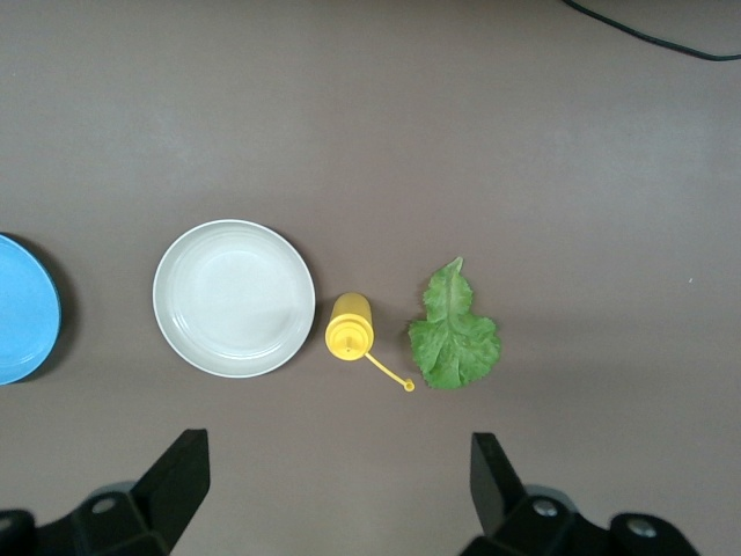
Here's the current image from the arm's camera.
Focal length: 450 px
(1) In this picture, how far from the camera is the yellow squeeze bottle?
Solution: I'd estimate 17.1 inches.
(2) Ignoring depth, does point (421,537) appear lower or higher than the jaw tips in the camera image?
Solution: Point (421,537) is lower in the camera image.
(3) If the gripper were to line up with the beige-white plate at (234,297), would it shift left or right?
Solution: Left!
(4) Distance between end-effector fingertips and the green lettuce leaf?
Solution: approx 16.9 inches
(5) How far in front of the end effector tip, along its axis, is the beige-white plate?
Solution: I'd say 16.0 inches.
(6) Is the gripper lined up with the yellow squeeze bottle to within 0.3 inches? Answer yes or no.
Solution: No
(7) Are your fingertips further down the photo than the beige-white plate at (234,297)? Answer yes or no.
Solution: Yes.
